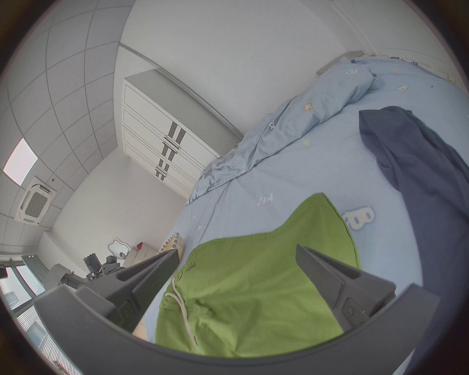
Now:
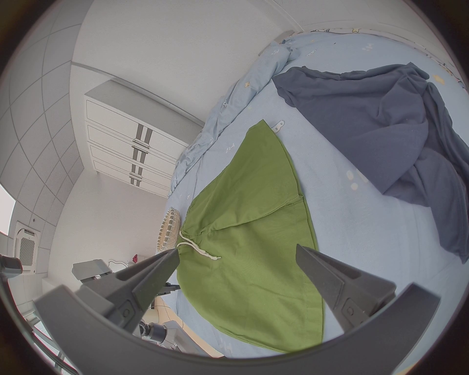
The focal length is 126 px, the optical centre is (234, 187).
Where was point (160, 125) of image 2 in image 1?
[195, 129]
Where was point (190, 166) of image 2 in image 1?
[213, 186]
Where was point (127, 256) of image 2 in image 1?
[132, 241]
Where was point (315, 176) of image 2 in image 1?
out of view
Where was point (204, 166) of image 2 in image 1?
[226, 200]
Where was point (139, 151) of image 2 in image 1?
[169, 148]
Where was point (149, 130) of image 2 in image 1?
[182, 130]
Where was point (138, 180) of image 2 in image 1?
[163, 175]
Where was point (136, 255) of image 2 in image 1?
[141, 243]
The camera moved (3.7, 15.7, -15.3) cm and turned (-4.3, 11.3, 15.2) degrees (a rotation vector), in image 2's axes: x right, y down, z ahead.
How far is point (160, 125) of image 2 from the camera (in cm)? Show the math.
In image 1: (195, 129)
Lens distortion: too large to triangulate
Depth ≈ 124.3 cm
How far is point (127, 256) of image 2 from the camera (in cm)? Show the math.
In image 1: (132, 241)
Lens distortion: too large to triangulate
Depth ≈ 221.7 cm
